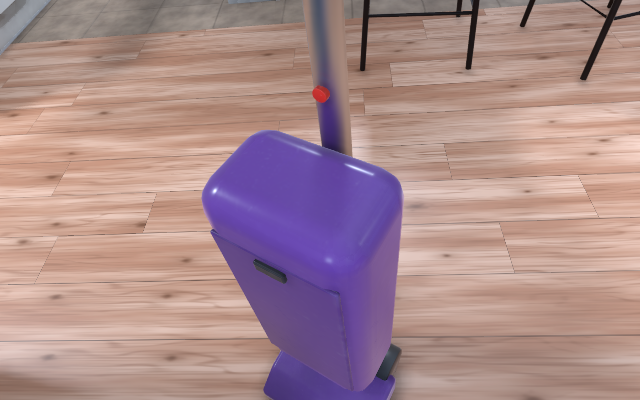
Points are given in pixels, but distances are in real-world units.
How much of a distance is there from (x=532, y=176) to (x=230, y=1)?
168.2cm

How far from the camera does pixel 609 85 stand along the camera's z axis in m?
1.465

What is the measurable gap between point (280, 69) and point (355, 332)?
142.4 centimetres

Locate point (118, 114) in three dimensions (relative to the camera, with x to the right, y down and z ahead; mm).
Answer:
(-779, -331, 1614)

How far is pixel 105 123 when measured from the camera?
1585 mm

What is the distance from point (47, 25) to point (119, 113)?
39.64 inches

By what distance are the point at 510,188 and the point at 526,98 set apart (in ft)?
1.440

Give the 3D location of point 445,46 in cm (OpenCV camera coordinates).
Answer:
(51.4, -62.9, 171.1)

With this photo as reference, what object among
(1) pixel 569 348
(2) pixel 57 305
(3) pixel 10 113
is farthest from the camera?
(3) pixel 10 113

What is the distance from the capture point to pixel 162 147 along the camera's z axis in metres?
1.467

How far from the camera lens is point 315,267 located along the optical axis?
380 millimetres

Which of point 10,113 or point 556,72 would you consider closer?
point 556,72

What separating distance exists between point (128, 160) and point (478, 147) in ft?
3.842

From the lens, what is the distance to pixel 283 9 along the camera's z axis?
80.30 inches

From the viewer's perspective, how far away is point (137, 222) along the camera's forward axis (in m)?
1.258

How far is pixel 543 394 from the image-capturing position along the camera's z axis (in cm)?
86.4

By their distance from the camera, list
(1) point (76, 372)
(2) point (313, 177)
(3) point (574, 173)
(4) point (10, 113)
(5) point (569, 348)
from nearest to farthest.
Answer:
(2) point (313, 177) < (5) point (569, 348) < (1) point (76, 372) < (3) point (574, 173) < (4) point (10, 113)

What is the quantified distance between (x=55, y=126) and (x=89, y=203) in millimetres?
491

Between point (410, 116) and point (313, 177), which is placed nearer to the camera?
point (313, 177)

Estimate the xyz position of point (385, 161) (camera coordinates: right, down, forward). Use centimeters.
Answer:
(20.8, -12.2, 132.8)

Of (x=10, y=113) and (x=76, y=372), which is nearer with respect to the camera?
(x=76, y=372)

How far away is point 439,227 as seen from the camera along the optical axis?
1.150m

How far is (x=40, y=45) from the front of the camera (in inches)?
79.85
